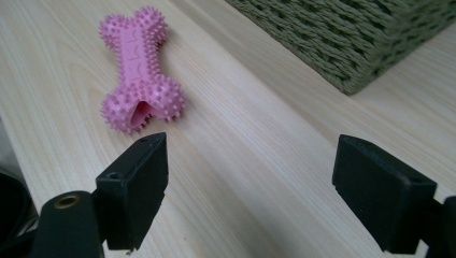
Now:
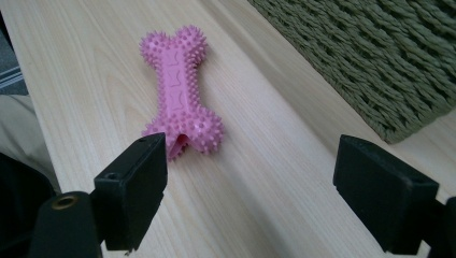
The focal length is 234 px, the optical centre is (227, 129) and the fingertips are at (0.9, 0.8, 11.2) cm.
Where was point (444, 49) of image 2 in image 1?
out of view
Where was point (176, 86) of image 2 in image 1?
[134, 59]
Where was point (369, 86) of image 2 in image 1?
[320, 40]
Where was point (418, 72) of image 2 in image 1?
[356, 11]
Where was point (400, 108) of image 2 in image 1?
[349, 53]
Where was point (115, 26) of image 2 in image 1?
[77, 19]
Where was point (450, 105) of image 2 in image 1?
[387, 36]
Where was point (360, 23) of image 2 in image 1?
out of view
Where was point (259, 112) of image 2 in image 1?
[221, 80]
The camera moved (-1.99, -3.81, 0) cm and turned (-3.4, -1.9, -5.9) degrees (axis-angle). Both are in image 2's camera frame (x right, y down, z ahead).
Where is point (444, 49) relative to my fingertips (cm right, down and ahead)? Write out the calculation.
Same point in image 1: out of view, so can't triangulate
Depth by eye ~ 11.8 cm
Right of the camera ~ 11.1 cm
Down from the camera ~ -4.1 cm
From the fingertips = (right, down, depth) - fingertips = (11.1, -4.1, 11.8) - (0.9, 0.8, 11.2) = (10.2, -4.9, 0.6) cm
Would closing now pinch that exact spot? no
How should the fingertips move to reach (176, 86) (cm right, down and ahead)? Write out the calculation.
Same point in image 1: (134, 59)
Lens distortion: small
With the camera's turn undone = (134, 59) rotated by (3.4, 1.9, 5.9) degrees = (149, 36)
Shift in y = 36 - 86 = -50 px
Pixels from centre = 36 - 129 = -93 px
Depth = (focal length * move down - pixels from centre * move ahead) / shift = (234 * (-3.81) - (-93) * 0) / (-50) = (-891.54 - 0) / (-50) = -891.54 / (-50) = 17.8 cm
Right of the camera = (x - centre x) * depth / focal length = (176 - 227) * 17.8 / 234 = -3.9 cm
Down from the camera = (y - centre y) * depth / focal length = (86 - 129) * 17.8 / 234 = -3.3 cm
From the fingertips = (right, down, depth) - fingertips = (-3.9, -3.3, 17.8) - (0.9, 0.8, 11.2) = (-4.8, -4.1, 6.6) cm
Would closing now pinch that exact spot? no
